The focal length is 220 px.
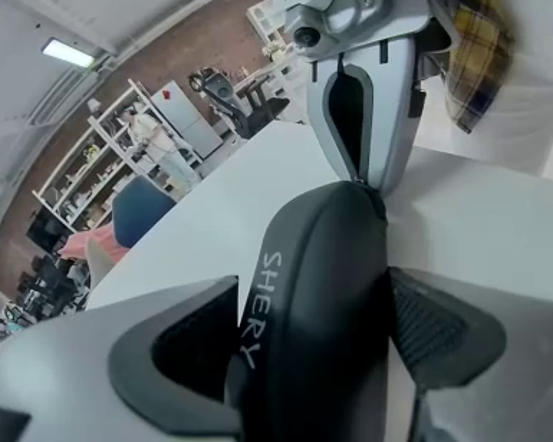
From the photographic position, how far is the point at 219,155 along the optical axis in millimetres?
3650

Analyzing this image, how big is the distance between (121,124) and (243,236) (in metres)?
4.528

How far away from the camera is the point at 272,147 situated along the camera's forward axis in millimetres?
359

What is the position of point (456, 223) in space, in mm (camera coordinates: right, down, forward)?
(117, 7, 117)

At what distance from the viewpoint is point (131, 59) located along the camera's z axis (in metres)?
3.038

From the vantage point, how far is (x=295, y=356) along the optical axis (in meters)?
0.087

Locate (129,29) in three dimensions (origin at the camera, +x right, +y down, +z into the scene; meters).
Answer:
(-2.810, -3.175, 2.610)

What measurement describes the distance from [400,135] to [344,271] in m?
0.080

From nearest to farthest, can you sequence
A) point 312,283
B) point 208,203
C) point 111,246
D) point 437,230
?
point 312,283, point 437,230, point 208,203, point 111,246

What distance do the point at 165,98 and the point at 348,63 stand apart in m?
4.254

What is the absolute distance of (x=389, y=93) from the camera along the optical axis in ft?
0.305

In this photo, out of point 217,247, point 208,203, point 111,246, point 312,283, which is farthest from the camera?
point 111,246

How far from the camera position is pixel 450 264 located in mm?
106

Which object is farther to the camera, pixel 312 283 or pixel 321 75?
pixel 321 75

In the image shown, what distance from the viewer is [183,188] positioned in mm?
3658

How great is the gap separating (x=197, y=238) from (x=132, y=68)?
4.756m

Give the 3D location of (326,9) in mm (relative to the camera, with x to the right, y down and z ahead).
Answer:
(26, -125, 88)

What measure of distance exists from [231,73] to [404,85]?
460.2 cm

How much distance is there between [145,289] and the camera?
1.035 ft

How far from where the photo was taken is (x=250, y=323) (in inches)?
4.18

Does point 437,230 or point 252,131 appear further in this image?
point 252,131

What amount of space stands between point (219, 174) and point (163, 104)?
3.947 m

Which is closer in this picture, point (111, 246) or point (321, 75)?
point (321, 75)
